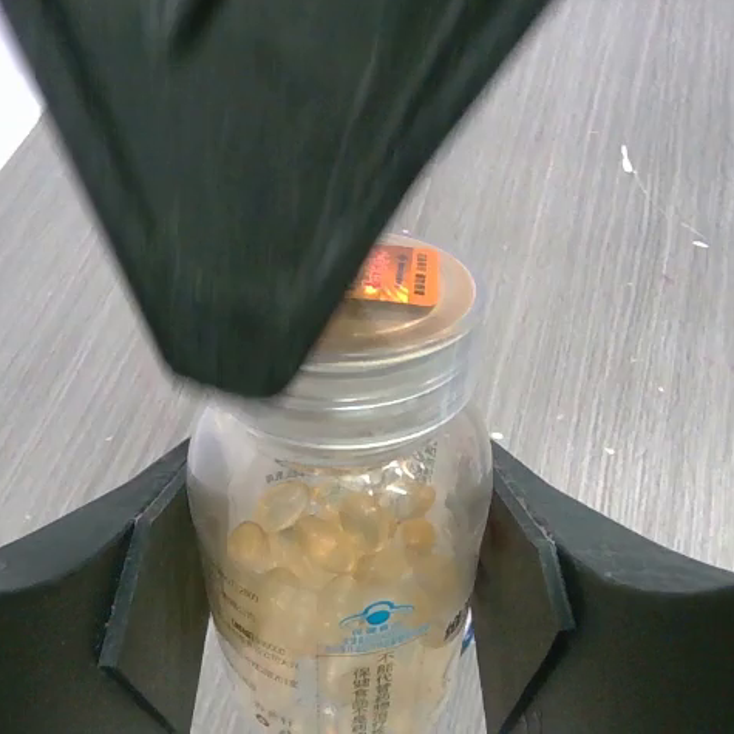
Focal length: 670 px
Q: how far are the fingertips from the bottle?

0.062 metres.

